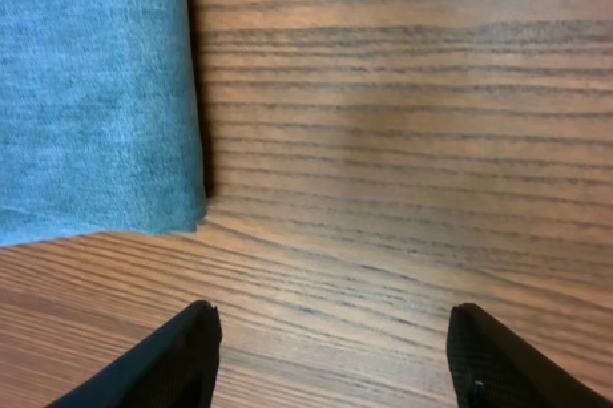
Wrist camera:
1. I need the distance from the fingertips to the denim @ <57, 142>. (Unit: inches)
Roughly 6.4in.
